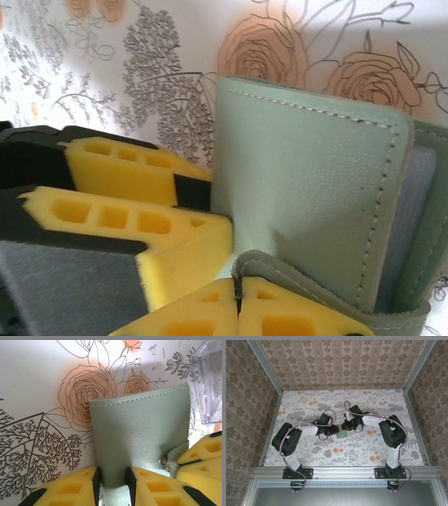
Please determine how far apart the point at (398, 96) and the pale inner leaf at (420, 209) are. Round it. Don't use digits.
Answer:
Three centimetres.
Please determine how far apart the point at (134, 23) and the point at (39, 173) are. Round it. Don't use digits.
Answer:
Nine centimetres.
Please determine how far apart the point at (325, 87) and the point at (429, 334) are. Round it. Don't use digits.
Answer:
Eight centimetres.
Please determine how far apart the point at (100, 182) and the point at (84, 39) are. Round it. Don't use digits.
Answer:
Twelve centimetres.
The pale inner leaf at (420, 209) is how far from the camera? Round it. Don't use digits.
Answer:
Eight centimetres.
If I'm looking through this camera, how far away is the point at (84, 39)? Round it. Don't use digits.
Answer:
Twenty-one centimetres.
The point at (429, 334) is how far from the camera? Round it. Don't use digits.
Answer:
Ten centimetres.
